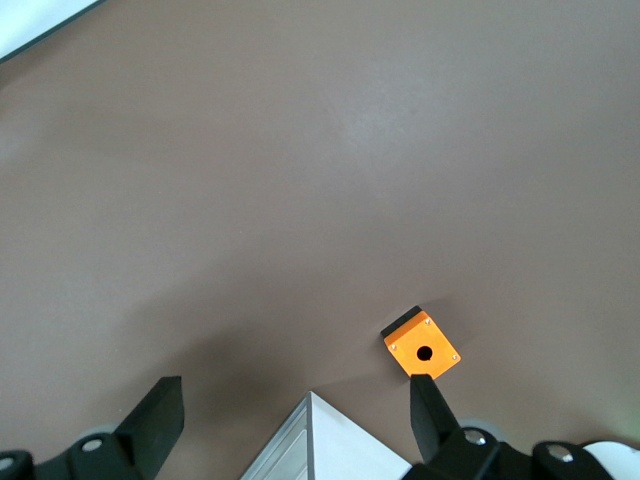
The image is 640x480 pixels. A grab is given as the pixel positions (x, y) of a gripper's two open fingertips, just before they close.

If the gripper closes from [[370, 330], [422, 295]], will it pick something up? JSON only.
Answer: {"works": false, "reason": "misses"}

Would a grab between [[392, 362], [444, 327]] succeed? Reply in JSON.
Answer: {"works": true}

